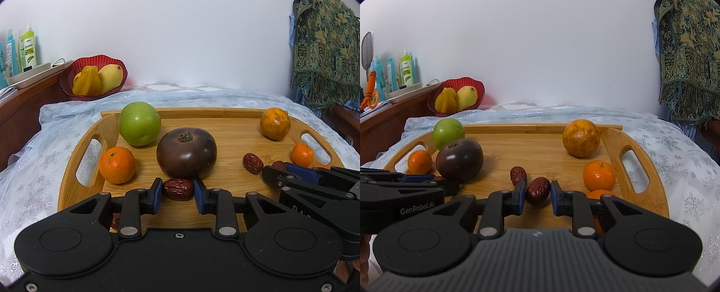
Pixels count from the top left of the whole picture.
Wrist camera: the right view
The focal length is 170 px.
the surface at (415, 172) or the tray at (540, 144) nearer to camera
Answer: surface at (415, 172)
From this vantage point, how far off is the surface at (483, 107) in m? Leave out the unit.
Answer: 0.599
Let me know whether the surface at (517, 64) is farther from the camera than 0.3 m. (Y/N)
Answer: Y
